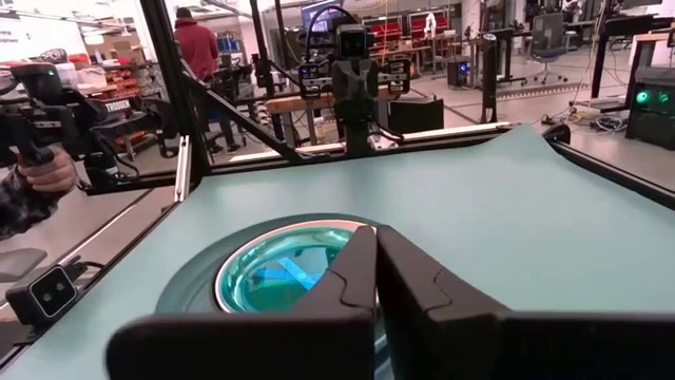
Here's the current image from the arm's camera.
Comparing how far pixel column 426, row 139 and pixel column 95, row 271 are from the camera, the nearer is pixel column 95, row 271.
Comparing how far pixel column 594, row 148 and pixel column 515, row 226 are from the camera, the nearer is pixel column 515, row 226.
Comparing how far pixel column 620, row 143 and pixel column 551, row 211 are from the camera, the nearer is pixel column 551, row 211.
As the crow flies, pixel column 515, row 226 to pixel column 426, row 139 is 38.9 cm.
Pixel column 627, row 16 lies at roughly 296.7 cm from the camera.
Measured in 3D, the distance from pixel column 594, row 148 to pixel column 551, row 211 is 298.5 cm.
